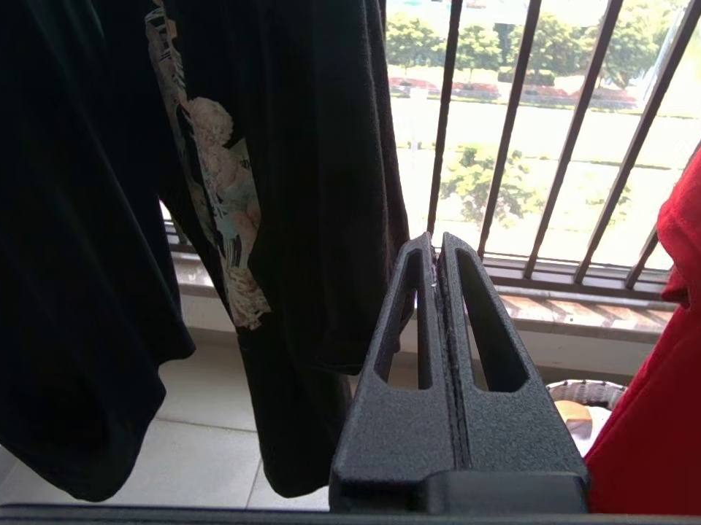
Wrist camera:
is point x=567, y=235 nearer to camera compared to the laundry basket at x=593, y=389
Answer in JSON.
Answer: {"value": false}
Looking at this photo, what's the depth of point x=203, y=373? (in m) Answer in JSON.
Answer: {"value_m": 1.42}
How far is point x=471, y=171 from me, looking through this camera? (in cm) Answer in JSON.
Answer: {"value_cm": 106}
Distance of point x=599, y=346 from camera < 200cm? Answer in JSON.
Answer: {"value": true}
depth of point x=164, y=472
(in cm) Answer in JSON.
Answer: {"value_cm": 124}
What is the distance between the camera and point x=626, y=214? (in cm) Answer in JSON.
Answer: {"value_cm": 104}
